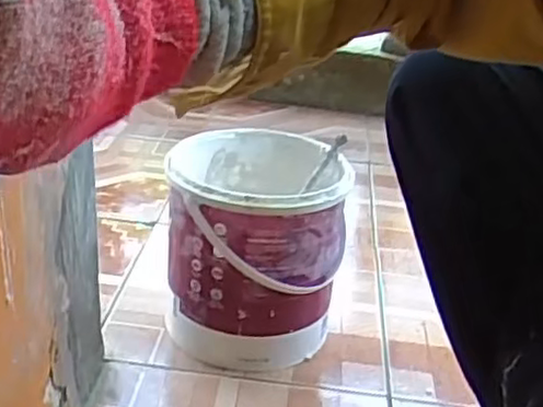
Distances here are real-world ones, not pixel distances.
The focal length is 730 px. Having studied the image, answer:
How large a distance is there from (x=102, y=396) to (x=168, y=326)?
119 millimetres

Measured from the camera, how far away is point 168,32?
0.24m

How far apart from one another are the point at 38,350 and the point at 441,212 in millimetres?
299

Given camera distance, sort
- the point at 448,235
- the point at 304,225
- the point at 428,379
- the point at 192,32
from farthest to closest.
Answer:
the point at 428,379 → the point at 304,225 → the point at 448,235 → the point at 192,32

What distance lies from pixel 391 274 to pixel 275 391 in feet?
0.94

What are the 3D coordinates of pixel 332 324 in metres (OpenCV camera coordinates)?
(0.069, 0.137, 0.825)

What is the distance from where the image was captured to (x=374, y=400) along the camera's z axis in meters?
0.70

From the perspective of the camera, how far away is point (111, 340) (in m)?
0.75

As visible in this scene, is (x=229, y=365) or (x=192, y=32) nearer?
(x=192, y=32)

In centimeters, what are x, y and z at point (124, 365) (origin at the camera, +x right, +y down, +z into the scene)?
(-14.6, 16.1, 71.9)

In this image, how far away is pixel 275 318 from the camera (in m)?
0.71

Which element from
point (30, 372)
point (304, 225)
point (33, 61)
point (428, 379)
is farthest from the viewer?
point (428, 379)

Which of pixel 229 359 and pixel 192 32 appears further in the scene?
pixel 229 359

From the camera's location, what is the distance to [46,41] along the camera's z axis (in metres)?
0.19

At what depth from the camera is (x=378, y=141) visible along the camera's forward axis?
133.4 cm

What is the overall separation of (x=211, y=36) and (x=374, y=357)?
0.57m

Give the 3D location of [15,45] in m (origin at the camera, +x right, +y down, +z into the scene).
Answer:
(-0.065, -0.040, 0.184)

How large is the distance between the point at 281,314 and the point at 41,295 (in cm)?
26.2

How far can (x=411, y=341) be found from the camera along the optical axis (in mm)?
802

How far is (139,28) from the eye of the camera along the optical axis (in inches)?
8.99

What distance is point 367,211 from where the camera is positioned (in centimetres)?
108.8

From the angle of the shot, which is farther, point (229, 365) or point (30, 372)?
point (229, 365)

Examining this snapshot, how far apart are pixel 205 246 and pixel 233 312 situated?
0.07 meters
